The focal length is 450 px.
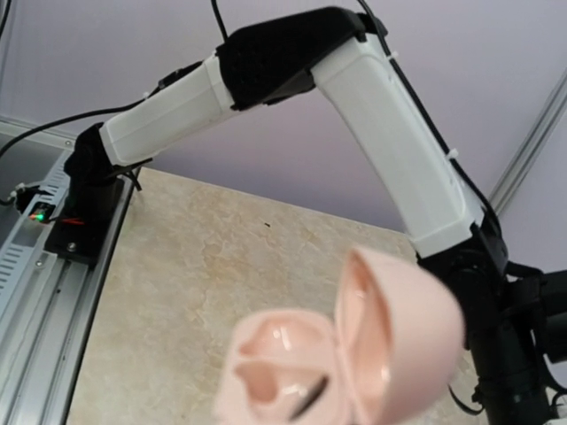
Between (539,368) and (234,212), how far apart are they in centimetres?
52.1

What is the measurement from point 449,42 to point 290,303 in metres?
0.528

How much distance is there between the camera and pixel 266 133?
81.0 cm

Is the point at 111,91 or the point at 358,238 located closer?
the point at 111,91

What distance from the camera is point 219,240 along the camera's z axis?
0.671 metres

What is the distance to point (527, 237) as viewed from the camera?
2.778ft

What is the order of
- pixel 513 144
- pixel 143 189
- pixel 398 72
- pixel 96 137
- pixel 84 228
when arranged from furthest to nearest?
pixel 513 144 → pixel 143 189 → pixel 84 228 → pixel 96 137 → pixel 398 72

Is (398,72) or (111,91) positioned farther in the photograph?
(111,91)

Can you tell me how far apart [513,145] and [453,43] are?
10.89 inches

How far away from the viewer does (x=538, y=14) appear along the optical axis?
722 millimetres

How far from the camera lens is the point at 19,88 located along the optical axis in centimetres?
70.5

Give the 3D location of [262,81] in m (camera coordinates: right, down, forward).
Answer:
(-0.013, -0.108, 0.361)

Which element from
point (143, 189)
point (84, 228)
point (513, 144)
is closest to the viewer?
point (84, 228)

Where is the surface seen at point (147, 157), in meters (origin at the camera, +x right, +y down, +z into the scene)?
(-0.149, -0.063, 0.500)

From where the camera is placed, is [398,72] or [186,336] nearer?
[398,72]

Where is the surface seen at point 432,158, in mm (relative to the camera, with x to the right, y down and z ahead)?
(117, -42, 332)

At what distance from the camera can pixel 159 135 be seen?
0.462 meters

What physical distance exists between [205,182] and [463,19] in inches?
21.20

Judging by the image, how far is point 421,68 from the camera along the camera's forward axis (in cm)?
76.7

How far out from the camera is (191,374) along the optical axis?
0.460m

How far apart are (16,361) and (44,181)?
32.5 cm

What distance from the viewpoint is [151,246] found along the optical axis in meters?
0.605

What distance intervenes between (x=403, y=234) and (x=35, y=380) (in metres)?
0.717
